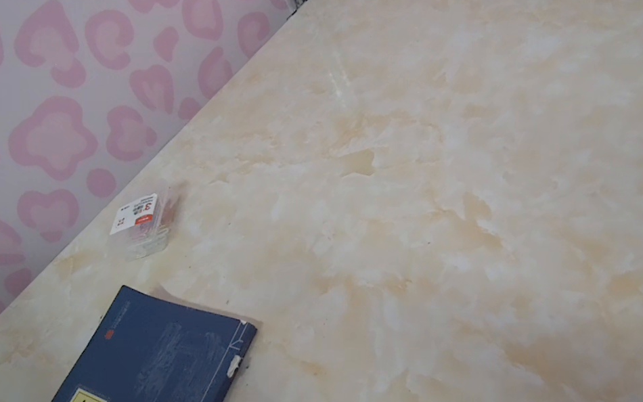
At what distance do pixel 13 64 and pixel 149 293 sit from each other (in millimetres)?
300

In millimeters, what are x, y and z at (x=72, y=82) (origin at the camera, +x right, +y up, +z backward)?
(-285, 124, -555)

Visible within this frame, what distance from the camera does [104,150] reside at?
0.592 meters

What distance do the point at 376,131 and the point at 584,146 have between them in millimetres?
163

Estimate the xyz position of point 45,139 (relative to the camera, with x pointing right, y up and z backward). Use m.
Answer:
(-0.316, 0.063, -0.550)

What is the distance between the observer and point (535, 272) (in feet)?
0.835

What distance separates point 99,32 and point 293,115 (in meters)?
0.264

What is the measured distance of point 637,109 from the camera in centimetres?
29.7

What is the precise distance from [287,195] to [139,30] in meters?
0.329

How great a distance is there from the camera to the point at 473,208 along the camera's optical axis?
11.88 inches

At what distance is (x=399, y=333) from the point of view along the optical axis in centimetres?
26.6

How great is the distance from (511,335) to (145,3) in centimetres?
55.0

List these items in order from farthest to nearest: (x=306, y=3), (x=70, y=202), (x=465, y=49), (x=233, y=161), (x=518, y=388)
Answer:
(x=306, y=3) > (x=70, y=202) > (x=233, y=161) > (x=465, y=49) > (x=518, y=388)

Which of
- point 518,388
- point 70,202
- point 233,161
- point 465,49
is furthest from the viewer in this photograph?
point 70,202

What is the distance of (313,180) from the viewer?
0.392 m

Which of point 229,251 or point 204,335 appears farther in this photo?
point 229,251

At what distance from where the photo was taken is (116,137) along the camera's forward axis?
59.8cm

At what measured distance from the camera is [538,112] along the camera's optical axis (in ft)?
1.090

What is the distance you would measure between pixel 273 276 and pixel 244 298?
0.026 meters

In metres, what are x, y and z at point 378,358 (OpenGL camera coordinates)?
(0.034, -0.089, -0.262)

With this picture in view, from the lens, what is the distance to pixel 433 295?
0.898 ft

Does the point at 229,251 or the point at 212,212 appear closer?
the point at 229,251

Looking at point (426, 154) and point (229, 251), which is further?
point (229, 251)
